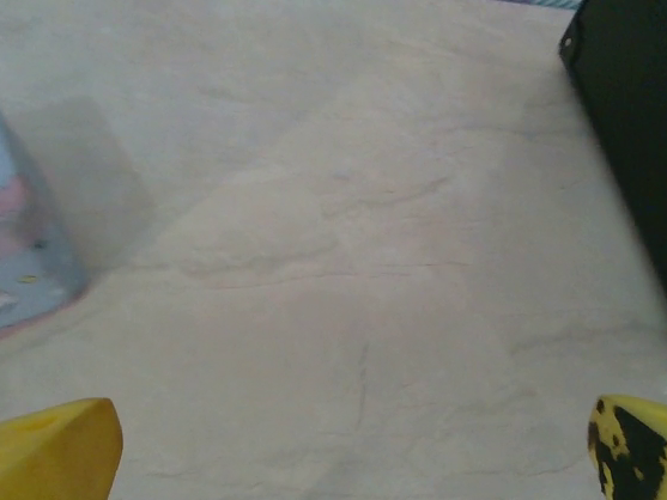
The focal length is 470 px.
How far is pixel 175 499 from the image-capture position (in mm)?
211

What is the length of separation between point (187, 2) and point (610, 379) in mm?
435

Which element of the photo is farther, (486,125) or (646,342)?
(486,125)

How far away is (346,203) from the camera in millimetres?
307

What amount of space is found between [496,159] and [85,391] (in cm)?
29.7

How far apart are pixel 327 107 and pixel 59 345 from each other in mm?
237

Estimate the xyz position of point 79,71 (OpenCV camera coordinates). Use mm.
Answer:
(-191, -135, 355)

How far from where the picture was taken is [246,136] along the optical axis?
13.08 inches

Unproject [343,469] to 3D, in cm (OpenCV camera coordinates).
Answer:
(0.5, 10.4, 22.2)

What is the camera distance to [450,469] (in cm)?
22.6

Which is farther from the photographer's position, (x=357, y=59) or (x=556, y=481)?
(x=357, y=59)

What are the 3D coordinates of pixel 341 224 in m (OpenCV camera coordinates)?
(0.005, -0.016, 0.299)

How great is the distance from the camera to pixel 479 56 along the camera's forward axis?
1.336 ft

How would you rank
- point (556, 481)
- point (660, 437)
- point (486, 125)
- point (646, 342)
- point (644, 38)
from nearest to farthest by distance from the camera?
point (660, 437) < point (556, 481) < point (646, 342) < point (644, 38) < point (486, 125)

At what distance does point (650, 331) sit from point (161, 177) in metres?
0.318

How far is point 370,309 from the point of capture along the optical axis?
26.8cm

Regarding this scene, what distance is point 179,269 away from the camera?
0.272 metres

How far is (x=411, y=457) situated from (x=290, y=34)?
34.3 centimetres

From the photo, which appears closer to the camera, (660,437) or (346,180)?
(660,437)

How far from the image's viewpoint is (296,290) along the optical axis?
271mm

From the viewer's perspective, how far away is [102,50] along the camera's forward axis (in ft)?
1.213

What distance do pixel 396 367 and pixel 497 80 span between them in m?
0.271

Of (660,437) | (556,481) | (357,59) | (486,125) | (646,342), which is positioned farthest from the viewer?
(357,59)
